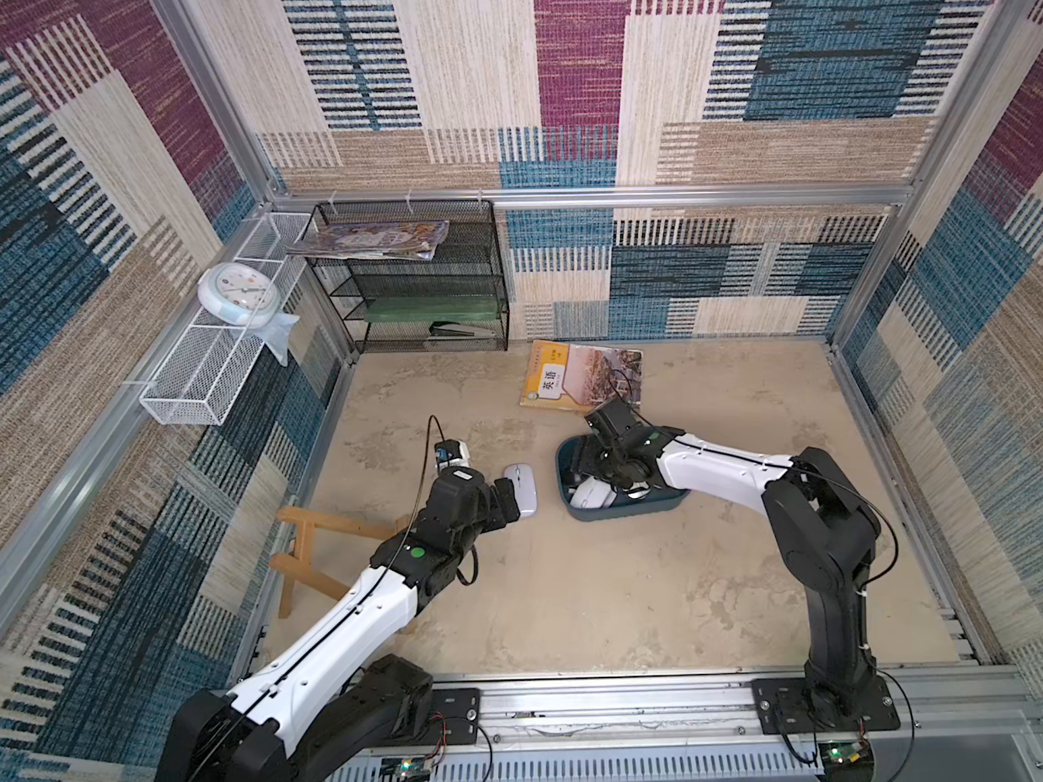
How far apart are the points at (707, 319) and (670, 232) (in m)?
0.269
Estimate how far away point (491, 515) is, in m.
0.750
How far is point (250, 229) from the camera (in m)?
0.878
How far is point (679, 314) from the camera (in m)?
1.212
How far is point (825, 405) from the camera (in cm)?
111.7
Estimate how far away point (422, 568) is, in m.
0.576
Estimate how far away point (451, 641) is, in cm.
81.9
